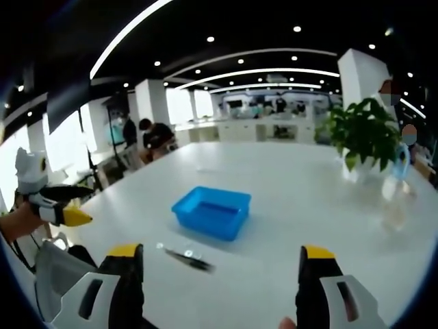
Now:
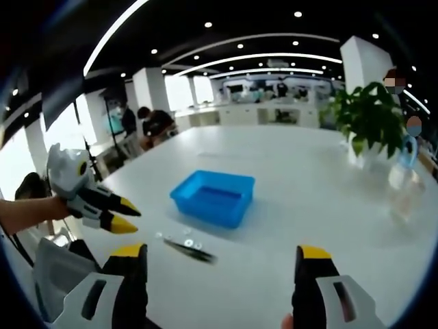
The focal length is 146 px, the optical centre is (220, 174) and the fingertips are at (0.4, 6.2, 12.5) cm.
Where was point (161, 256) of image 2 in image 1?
[162, 265]
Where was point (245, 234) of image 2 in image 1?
[241, 246]
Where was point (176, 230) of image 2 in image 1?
[177, 242]
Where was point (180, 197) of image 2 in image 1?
[181, 211]
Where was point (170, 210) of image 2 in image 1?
[171, 223]
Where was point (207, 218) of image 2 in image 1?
[205, 231]
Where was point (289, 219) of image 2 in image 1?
[283, 232]
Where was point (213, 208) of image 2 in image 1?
[212, 221]
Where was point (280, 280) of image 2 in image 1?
[276, 288]
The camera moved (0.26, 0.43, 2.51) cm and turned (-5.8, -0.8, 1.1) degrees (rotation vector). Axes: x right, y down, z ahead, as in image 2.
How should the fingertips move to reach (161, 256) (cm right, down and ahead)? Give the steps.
Match in image 1: (162, 265)
Lens distortion: too large to triangulate
Estimated depth ≈ 23.7 cm
Right of the camera ≈ -11.7 cm
Down from the camera ≈ 16.0 cm
Offset = (right, down, depth) − fingertips = (-11.7, 16.0, 23.7) − (0.4, 6.2, 12.5) = (-12.1, 9.8, 11.2) cm
Would closing now pinch that exact spot? no
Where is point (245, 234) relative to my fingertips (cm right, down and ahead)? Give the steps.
Match in image 1: (241, 246)
Lens distortion: small
With the camera's turn undone = (241, 246) rotated by (5.8, 0.8, -1.1) degrees = (243, 228)
Shift in y = 228 − 234 = -6 px, too small to triangulate
Estimated depth ≈ 26.5 cm
Right of the camera ≈ 4.8 cm
Down from the camera ≈ 11.6 cm
Offset = (right, down, depth) − fingertips = (4.8, 11.6, 26.5) − (0.4, 6.2, 12.5) = (4.4, 5.4, 14.0) cm
Would closing now pinch that exact spot? no
